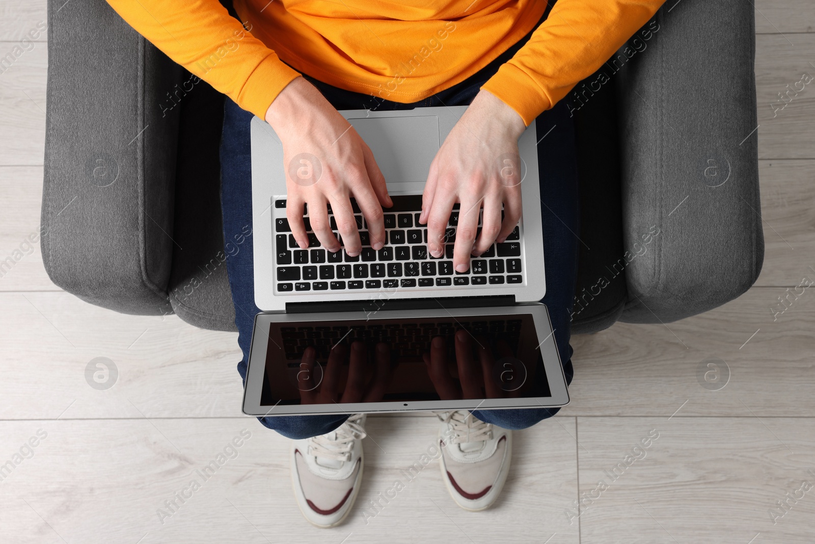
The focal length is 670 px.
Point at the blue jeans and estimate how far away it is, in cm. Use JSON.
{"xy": [550, 209], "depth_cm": 75.8}
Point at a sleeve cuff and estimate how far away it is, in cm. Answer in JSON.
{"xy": [518, 92], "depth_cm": 70.6}
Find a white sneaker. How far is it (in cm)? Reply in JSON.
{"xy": [328, 472], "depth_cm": 100.1}
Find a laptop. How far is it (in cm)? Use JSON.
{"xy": [397, 294], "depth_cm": 73.5}
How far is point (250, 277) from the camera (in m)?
0.753
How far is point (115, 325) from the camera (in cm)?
110.3
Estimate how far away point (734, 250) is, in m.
0.718
